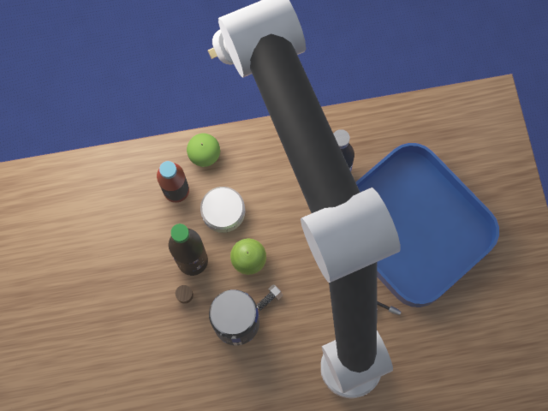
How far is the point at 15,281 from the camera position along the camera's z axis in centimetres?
179.9

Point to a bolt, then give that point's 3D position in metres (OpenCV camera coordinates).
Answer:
(270, 297), at (-0.007, 0.173, 1.768)

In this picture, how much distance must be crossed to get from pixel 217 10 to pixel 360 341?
1664 mm

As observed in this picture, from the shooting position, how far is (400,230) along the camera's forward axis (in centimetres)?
181.4

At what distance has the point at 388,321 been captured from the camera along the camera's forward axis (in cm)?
177.1

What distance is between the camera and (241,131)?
1.874m

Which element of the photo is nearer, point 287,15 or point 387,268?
point 287,15

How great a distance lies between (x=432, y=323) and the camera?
177.0 cm

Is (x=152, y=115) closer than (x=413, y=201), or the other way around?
(x=413, y=201)

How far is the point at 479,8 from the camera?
9.280ft

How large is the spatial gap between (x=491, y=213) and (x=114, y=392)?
784 mm

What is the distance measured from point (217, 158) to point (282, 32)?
610mm

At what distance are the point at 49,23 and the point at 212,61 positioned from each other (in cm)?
51.1

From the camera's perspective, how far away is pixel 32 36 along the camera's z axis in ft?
9.255

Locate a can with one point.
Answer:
(223, 209)

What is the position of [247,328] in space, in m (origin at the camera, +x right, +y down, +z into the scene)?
(-0.046, 0.215, 1.643)

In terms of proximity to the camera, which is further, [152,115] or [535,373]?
[152,115]

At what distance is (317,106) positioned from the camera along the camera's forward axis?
1.199 m

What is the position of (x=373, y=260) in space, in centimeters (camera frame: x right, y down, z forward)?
(11.9, 6.6, 112.2)
